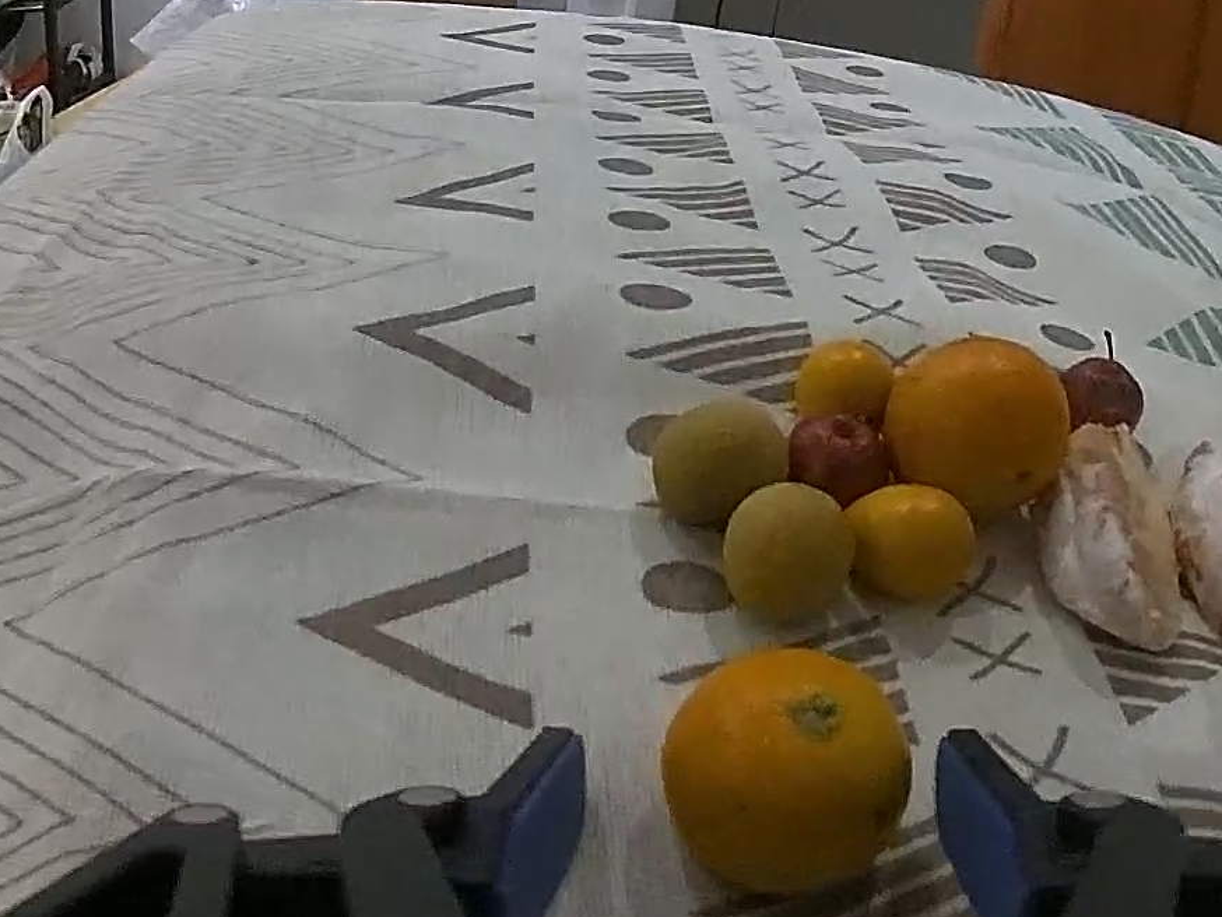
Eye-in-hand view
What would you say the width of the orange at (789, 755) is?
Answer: Looks like 3.7 centimeters.
